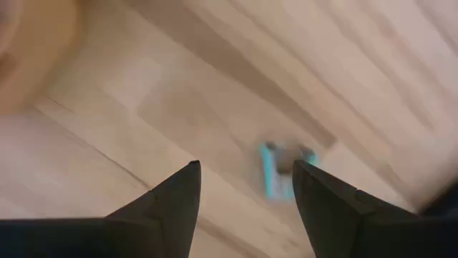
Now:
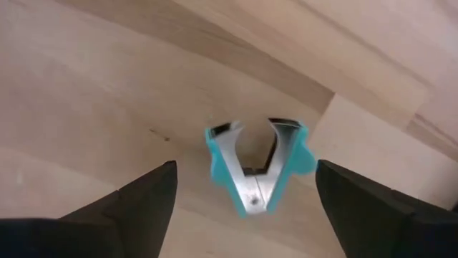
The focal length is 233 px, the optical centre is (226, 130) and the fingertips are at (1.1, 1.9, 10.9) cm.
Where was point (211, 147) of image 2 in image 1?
[264, 153]
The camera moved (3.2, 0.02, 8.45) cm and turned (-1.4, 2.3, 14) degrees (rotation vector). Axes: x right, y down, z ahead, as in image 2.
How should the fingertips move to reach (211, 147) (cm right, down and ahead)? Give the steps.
Match in image 1: (264, 153)
Lens distortion: small
Corrected for the turn = (264, 153) rotated by (1.4, -2.3, -14) degrees = (258, 139)
Disparity in x = 258 - 211 = 47 px
Pixels from centre = 258 - 226 = 32 px
Depth = (focal length * move right - pixels from centre * move ahead) / disparity = (233 * 3.2 - 32 * 8.45) / 47 = (745.6 - 270.4) / 47 = 475.2 / 47 = 10.1 cm
Right of the camera = (x - centre x) * depth / focal length = (211 - 226) * 10.1 / 233 = -0.7 cm
Down from the camera = (y - centre y) * depth / focal length = (147 - 130) * 10.1 / 233 = 0.7 cm
From the fingertips = (right, down, depth) - fingertips = (-0.7, 0.7, 10.1) - (1.1, 1.9, 10.9) = (-1.8, -1.2, -0.8) cm
Would closing now pinch that exact spot? maybe
